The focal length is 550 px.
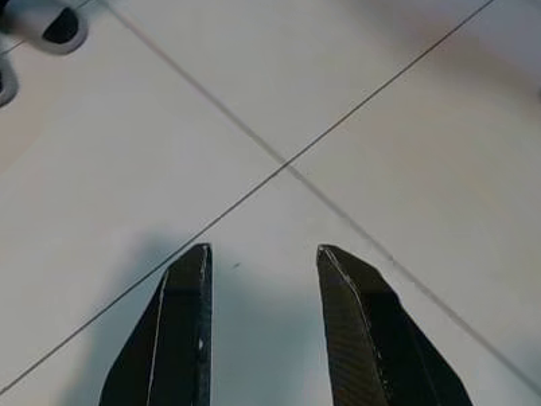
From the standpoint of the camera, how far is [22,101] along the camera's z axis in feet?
3.09

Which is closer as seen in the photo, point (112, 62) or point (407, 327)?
point (407, 327)

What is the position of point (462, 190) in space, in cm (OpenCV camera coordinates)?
(28.6, -1.9, 85.7)

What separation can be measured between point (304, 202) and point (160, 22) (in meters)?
0.46

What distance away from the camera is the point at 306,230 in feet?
2.71

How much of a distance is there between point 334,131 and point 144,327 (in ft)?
2.75

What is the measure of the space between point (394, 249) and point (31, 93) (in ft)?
2.21

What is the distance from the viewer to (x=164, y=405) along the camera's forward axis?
7.0 cm

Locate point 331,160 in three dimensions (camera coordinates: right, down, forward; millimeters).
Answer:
(95, -66, 878)

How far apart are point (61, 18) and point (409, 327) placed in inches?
40.95

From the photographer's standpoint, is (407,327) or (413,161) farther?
(413,161)

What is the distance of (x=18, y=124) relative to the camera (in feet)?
3.01

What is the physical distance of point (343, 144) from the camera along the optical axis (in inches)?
35.05

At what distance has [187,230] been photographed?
82.8 cm

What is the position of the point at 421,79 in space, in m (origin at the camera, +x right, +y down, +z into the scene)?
(0.251, -0.205, 0.943)

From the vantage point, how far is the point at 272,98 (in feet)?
3.06

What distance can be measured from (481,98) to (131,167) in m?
0.58

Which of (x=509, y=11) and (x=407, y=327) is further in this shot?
(x=509, y=11)

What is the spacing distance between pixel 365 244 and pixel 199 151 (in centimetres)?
29.8

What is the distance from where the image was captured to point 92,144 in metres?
0.90

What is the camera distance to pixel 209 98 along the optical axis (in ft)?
3.07
